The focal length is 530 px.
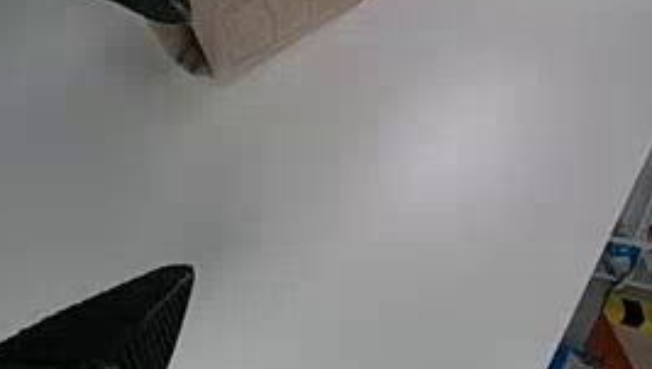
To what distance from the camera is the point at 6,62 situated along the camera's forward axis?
249 mm

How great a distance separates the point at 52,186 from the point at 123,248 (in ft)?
0.15

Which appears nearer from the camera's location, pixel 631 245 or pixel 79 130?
pixel 79 130

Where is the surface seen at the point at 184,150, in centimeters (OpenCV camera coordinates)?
(-7.5, -1.9, 29.8)

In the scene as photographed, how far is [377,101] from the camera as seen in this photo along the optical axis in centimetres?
36.9

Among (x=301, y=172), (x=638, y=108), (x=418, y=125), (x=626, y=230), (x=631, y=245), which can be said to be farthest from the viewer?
(x=626, y=230)

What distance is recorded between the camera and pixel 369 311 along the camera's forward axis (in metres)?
0.38

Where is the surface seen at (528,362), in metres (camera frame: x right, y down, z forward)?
(0.198, 0.174, 0.507)

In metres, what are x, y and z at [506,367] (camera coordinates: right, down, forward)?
(0.168, 0.170, 0.486)

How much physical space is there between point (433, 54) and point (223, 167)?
18.7cm

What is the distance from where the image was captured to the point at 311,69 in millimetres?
338

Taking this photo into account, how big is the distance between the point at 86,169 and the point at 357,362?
0.22 meters

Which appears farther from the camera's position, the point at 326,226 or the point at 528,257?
the point at 528,257

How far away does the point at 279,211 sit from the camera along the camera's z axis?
33.5 centimetres

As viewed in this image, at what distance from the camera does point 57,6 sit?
257 mm

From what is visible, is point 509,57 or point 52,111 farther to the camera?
point 509,57

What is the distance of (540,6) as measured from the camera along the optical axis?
0.47 metres

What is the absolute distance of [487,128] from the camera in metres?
0.44

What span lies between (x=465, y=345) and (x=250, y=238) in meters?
0.23

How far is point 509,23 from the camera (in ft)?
1.46

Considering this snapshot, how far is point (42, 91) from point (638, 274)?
1.98m

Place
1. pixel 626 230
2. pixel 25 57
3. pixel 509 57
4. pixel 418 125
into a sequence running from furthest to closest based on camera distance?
pixel 626 230, pixel 509 57, pixel 418 125, pixel 25 57

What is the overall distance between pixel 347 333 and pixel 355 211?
84 mm
